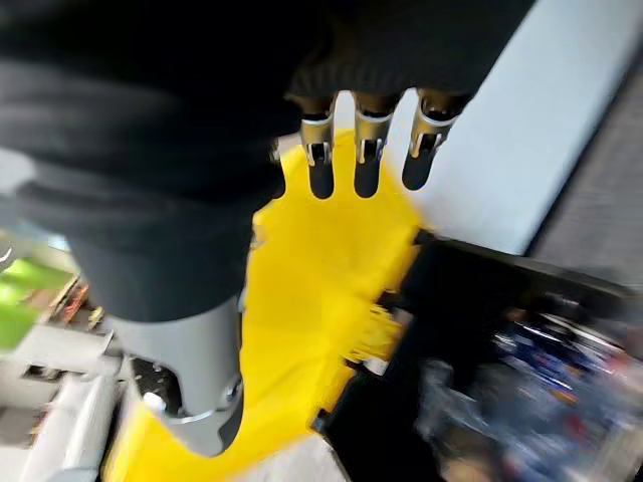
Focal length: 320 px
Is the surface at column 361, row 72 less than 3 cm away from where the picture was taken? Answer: no
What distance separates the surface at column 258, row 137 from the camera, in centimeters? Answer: 5.8 cm
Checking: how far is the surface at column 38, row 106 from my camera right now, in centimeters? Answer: 4.5 cm
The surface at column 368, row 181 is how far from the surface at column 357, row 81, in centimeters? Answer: 10.6 cm
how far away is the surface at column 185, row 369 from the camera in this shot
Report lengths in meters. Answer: 0.075 m
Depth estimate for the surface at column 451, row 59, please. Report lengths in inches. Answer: 2.6 in
